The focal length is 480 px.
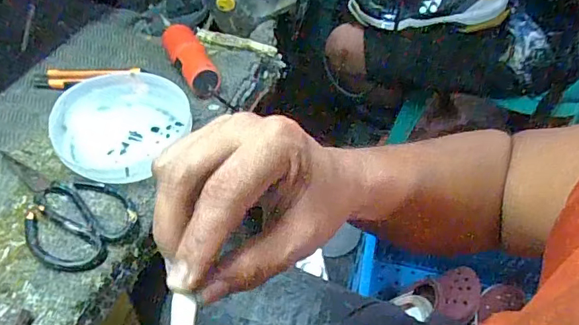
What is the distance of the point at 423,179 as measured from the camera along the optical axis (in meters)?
0.347

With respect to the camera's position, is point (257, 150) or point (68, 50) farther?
point (68, 50)

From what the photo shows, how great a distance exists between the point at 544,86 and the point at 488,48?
0.143 meters

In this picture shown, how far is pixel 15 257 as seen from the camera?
1.501ft

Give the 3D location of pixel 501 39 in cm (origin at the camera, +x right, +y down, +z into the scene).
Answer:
(39.8, -22.9, 92.7)

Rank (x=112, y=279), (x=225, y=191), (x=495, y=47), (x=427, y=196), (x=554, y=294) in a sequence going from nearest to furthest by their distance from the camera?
1. (x=225, y=191)
2. (x=554, y=294)
3. (x=427, y=196)
4. (x=112, y=279)
5. (x=495, y=47)

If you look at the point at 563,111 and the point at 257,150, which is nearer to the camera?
the point at 257,150

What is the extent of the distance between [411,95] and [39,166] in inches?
28.47

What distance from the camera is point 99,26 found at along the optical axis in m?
0.722

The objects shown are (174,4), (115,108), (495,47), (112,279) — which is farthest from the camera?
(495,47)

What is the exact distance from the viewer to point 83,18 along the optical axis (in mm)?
711

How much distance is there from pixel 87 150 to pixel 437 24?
2.231 ft

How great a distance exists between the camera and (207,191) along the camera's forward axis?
213 mm

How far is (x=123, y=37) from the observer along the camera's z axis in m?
0.725

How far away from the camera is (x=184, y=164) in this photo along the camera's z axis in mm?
225

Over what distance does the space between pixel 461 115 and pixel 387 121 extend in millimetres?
158

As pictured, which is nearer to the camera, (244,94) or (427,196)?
(427,196)

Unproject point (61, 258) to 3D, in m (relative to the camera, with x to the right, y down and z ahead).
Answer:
(-0.222, 0.094, 0.464)

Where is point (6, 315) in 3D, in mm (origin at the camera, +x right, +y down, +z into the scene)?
(-246, 133, 409)

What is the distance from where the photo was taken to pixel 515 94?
984 mm

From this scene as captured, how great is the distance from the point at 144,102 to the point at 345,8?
20.38 inches

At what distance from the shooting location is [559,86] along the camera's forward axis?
3.157 ft

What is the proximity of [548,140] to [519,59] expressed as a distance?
0.616 metres
